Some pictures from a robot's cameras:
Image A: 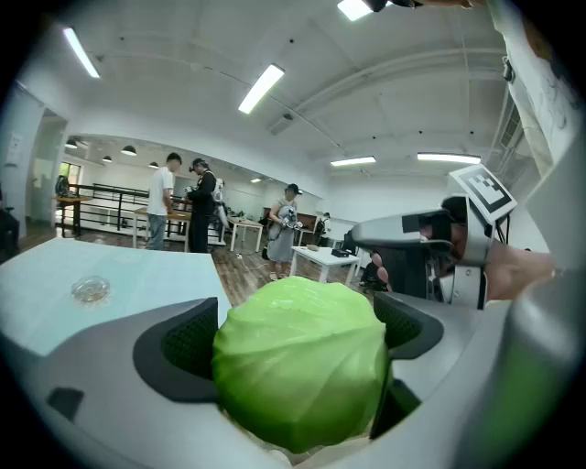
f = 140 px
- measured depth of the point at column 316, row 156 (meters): 3.93
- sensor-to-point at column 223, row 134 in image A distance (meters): 2.49
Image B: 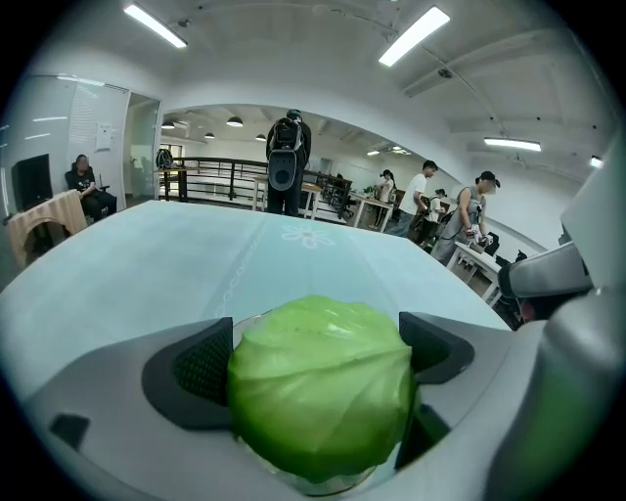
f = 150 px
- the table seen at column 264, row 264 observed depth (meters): 0.26
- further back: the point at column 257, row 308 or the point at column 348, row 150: point at column 348, row 150
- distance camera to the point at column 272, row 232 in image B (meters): 0.39
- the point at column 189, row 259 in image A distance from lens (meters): 0.66
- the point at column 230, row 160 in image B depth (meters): 2.40
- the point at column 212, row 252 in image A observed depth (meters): 2.55
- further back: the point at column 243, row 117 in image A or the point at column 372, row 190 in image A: point at column 372, row 190 in image A
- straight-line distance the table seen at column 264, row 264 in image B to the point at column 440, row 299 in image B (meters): 0.39
